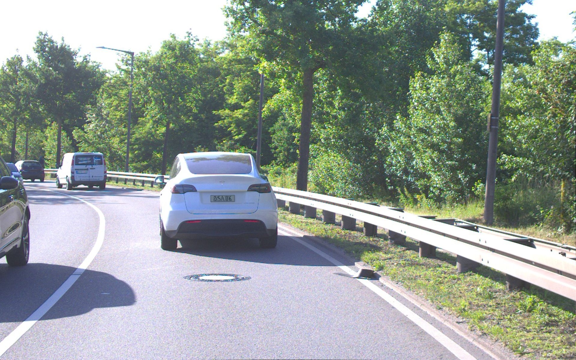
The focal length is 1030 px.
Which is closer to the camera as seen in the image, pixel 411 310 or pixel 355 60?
pixel 411 310

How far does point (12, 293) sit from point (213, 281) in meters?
2.42

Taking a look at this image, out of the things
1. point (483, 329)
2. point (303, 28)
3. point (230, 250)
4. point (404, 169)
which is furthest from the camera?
point (404, 169)

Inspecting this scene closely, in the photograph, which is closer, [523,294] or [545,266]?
[545,266]

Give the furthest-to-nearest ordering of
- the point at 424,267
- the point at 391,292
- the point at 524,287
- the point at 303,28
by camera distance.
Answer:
the point at 303,28 → the point at 424,267 → the point at 391,292 → the point at 524,287

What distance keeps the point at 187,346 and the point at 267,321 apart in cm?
136

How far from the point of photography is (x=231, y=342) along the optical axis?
27.9 feet

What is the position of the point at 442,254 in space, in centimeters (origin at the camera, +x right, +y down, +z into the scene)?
(212, 104, 1389)

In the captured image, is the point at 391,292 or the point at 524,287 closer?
the point at 524,287

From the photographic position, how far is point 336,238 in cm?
1798

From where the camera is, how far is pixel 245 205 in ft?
52.0

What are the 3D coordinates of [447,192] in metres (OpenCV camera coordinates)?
(5.12, 0.50, 32.65)

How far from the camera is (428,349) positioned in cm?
818

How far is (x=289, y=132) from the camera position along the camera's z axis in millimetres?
67218

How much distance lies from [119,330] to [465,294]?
11.6 ft

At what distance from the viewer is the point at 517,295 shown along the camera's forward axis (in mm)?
9941

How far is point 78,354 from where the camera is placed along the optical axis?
8053 mm

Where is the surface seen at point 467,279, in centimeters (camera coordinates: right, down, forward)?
(204, 115, 1157)

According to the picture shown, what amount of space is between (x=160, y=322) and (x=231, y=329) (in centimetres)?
89

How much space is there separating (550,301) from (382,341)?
5.96 feet

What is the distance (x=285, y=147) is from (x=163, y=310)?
68.4 m

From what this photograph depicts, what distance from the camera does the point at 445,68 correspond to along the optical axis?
32.9 m

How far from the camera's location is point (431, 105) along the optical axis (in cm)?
3437
